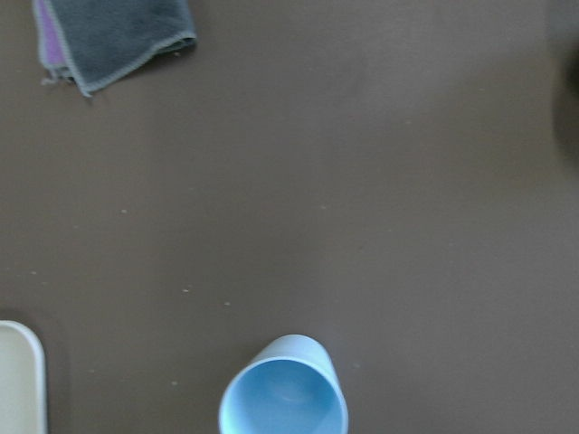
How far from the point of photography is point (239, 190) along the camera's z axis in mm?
336

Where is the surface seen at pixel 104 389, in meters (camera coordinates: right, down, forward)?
(-0.156, 0.145, 0.349)

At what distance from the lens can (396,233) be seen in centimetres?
32.4

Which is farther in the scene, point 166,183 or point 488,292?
point 166,183

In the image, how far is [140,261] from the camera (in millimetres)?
345

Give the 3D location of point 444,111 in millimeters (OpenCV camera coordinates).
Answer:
(118, -80, 319)

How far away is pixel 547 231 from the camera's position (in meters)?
0.312

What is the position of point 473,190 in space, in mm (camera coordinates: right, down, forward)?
(139, -19, 318)

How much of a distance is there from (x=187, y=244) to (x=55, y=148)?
0.140 metres

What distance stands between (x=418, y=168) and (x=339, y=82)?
0.091 meters

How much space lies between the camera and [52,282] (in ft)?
1.160

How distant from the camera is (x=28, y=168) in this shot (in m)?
0.355

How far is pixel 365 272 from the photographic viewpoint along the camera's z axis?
0.327 metres

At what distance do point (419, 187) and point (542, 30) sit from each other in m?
0.148

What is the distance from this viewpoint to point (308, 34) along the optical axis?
1.082 ft

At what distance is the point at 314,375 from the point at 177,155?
20.7 centimetres

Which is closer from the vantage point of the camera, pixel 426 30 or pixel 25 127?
pixel 426 30

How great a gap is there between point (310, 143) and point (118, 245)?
0.179 metres

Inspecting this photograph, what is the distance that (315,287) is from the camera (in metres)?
0.331

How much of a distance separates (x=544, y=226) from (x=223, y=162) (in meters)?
0.251
